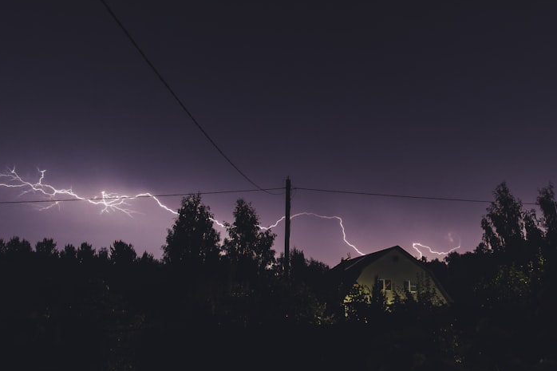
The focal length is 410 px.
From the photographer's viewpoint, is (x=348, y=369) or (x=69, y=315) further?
(x=69, y=315)

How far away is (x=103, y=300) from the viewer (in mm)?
10830

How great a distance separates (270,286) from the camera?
30.2 ft

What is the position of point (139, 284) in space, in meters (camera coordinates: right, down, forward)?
(-13.91, 9.88, 42.90)

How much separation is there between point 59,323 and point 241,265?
28209mm

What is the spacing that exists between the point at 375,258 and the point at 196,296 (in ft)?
70.1

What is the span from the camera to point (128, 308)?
516 inches

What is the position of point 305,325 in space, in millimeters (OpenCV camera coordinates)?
(445, 2251, 6821)

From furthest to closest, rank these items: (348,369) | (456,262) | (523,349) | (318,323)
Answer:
(456,262) > (318,323) > (348,369) > (523,349)

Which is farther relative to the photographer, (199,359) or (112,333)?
(112,333)

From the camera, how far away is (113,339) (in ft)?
28.9

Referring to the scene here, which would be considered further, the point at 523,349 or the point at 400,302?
the point at 400,302

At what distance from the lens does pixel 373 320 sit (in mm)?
6588

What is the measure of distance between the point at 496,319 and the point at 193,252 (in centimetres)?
3643

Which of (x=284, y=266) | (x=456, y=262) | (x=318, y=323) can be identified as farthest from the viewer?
(x=456, y=262)

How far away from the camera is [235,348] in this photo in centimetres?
704

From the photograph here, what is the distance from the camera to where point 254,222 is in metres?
35.9

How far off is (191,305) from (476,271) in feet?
170

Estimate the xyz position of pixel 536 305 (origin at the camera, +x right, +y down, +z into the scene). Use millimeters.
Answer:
(1335, 618, 2112)

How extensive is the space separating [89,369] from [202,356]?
2303 millimetres

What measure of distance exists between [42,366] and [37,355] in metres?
0.24

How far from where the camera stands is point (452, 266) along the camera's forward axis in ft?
248

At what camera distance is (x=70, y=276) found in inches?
467
